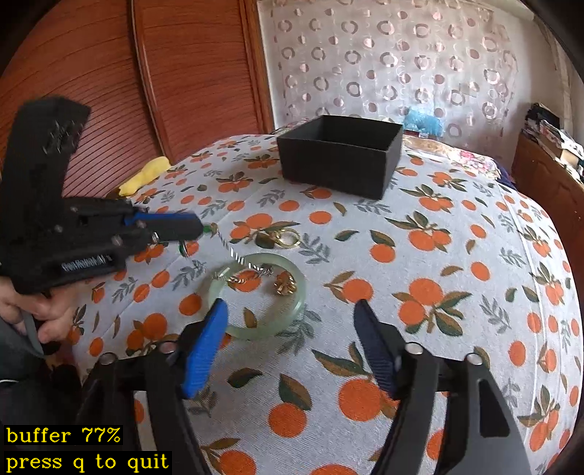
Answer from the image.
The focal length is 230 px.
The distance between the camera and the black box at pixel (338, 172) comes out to 0.228 meters.
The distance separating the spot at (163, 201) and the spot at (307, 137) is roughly 0.230 meters.
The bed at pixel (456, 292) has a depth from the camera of 0.134 meters.
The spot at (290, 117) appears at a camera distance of 2.112 meters.
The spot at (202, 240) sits 0.214 meters from the camera.
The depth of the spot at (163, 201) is 0.292 meters.
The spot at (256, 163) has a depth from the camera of 0.328 meters.
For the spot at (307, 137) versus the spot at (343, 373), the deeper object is the spot at (307, 137).
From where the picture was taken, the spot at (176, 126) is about 0.807 meters away.
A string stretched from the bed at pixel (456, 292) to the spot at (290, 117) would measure 2.425 meters.
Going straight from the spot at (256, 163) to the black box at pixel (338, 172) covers 0.152 meters.
